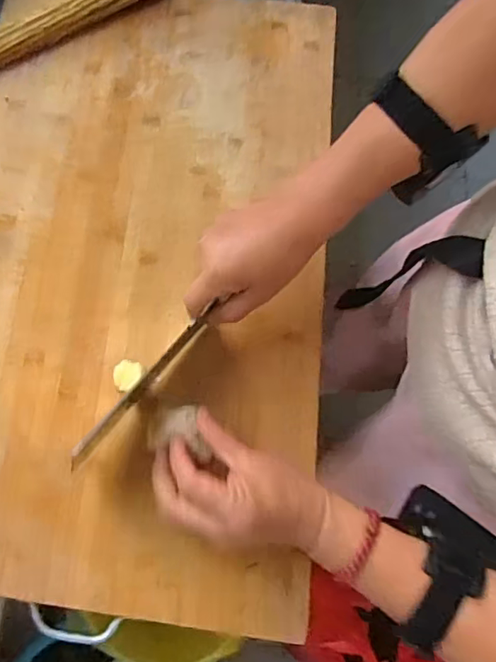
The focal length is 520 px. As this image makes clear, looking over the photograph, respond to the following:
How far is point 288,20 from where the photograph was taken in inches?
23.29

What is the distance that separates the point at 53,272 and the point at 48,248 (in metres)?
0.03

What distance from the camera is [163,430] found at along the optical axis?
41.4 cm

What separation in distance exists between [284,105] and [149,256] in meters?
0.23

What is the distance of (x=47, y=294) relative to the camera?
18.41 inches

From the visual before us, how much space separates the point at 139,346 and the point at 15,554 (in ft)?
0.69

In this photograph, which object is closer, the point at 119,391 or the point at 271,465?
the point at 271,465

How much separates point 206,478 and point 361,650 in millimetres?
624

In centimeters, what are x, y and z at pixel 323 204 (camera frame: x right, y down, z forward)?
(4.9, -9.6, 39.8)

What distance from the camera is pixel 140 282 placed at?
493mm

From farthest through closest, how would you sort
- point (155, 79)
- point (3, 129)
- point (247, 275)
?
point (155, 79), point (3, 129), point (247, 275)

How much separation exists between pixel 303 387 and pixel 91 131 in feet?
1.12

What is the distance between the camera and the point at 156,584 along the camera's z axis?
1.446 feet

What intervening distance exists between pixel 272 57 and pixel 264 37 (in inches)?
1.13

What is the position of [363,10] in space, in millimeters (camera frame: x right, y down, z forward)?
(379, -1145, 1894)

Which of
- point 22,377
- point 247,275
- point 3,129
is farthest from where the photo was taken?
point 3,129

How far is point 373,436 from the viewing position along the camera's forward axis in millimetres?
586

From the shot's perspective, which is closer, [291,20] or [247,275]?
[247,275]

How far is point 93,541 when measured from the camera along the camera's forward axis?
43.6cm

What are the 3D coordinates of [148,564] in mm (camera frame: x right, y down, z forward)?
(-91, 197, 444)

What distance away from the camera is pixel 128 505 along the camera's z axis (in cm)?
45.1

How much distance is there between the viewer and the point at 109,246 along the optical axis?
1.629ft
